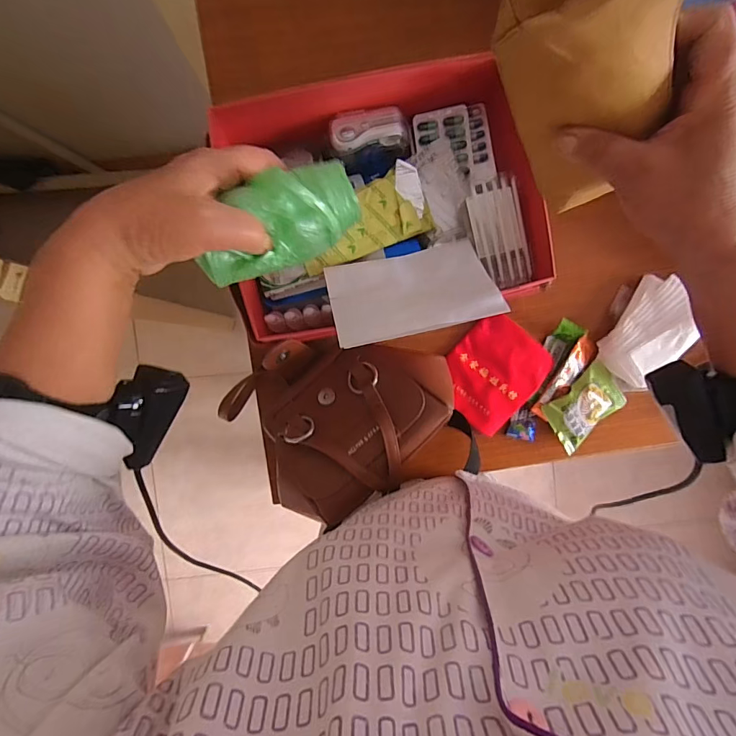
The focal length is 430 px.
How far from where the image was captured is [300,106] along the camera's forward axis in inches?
16.07

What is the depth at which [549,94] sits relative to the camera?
9.29 inches

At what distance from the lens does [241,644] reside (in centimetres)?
20.7

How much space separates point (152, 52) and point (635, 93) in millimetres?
1288

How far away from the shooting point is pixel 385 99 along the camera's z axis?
0.417 m

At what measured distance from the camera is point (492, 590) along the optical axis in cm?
22.4

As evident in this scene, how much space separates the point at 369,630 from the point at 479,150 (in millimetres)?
452

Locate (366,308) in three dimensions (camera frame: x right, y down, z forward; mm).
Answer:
(-1, -53, 378)

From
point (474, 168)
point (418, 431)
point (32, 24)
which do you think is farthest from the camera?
point (32, 24)

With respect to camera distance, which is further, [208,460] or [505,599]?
[208,460]

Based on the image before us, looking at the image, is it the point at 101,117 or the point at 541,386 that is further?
the point at 101,117

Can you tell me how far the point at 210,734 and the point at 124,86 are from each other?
1.394 meters

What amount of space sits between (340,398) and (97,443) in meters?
0.220

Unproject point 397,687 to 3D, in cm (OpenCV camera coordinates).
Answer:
(1.2, 13.1, 17.4)

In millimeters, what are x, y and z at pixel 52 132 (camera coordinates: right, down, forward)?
(-767, -573, 1038)

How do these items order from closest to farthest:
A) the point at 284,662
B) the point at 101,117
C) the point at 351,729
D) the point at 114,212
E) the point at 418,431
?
the point at 351,729 < the point at 284,662 < the point at 114,212 < the point at 418,431 < the point at 101,117

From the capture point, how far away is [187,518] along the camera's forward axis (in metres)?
1.228

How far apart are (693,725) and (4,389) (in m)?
0.339

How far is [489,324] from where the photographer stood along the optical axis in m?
0.483

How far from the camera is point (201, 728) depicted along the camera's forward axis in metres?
0.169

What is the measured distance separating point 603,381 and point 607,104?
1.078 feet

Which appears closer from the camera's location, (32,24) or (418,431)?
(418,431)

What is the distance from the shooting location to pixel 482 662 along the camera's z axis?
184mm
